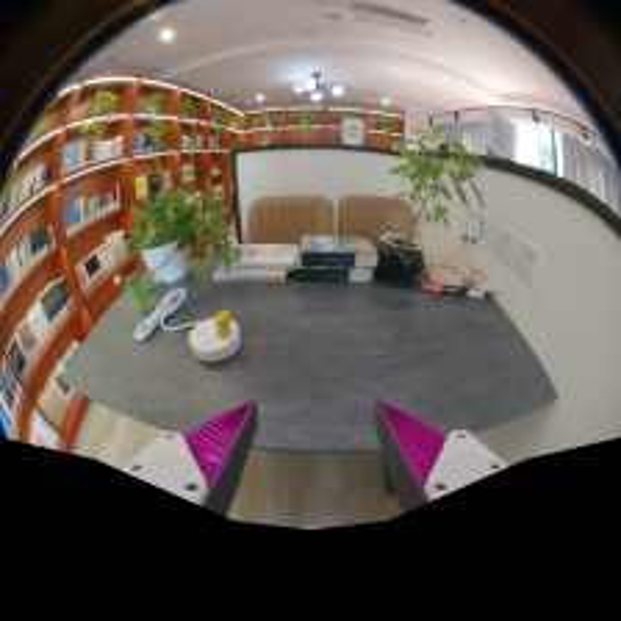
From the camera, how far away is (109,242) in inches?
55.48

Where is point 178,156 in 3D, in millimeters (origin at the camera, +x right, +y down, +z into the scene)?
(-1444, -1670, 1938)

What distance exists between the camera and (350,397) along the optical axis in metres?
0.356

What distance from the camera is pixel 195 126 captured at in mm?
2198

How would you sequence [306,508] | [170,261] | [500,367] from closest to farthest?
1. [500,367]
2. [170,261]
3. [306,508]

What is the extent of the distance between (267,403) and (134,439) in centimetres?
120.9

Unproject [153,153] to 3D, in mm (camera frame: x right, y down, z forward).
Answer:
(-1505, -1491, 1551)

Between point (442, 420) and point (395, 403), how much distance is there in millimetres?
85

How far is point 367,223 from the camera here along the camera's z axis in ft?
3.778

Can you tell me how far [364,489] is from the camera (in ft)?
2.623

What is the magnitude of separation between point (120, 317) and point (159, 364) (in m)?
0.282

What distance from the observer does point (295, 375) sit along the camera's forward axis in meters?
0.395

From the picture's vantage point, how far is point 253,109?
3.481m

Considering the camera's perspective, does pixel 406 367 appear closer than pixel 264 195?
Yes

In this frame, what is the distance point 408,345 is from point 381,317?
10.0cm

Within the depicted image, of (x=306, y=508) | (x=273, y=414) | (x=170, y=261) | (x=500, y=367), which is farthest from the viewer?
(x=306, y=508)

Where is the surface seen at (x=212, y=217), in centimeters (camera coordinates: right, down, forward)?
(-26.7, -24.9, 58.4)

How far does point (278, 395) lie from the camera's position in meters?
0.363

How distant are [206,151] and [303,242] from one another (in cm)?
315.0

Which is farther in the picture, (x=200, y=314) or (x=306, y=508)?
(x=306, y=508)

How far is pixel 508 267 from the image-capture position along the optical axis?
1.689 feet

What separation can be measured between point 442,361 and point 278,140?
5.036 m

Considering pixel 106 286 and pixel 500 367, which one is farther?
pixel 106 286
